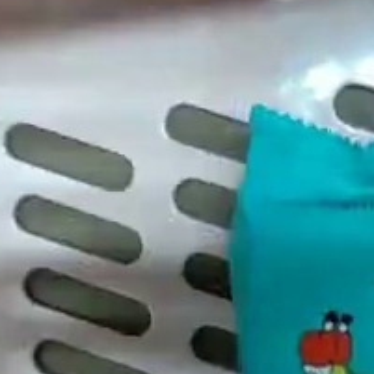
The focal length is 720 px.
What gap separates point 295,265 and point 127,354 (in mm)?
61

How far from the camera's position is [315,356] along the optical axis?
0.453 ft

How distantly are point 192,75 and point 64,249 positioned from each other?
54 mm

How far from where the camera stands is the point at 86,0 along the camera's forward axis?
17.6 centimetres

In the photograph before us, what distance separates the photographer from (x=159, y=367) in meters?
0.181

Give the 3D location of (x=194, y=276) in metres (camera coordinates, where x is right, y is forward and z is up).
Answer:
(0.002, 0.179, -0.022)

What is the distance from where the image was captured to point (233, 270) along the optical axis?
0.484 ft

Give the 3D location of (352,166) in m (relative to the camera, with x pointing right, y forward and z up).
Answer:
(0.034, 0.146, 0.004)

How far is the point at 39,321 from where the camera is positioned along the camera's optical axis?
7.38 inches

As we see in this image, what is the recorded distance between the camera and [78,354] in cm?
18.5

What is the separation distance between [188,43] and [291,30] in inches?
0.98

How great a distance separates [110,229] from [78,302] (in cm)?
2.0

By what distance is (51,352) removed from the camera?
7.37 inches

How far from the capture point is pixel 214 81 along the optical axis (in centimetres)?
17.6

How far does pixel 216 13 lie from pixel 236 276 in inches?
2.59

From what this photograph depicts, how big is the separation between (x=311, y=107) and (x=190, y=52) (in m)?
0.032

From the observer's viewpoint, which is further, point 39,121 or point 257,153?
point 39,121

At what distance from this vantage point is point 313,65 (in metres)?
0.171

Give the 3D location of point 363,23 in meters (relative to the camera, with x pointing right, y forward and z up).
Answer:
(0.042, 0.168, 0.039)
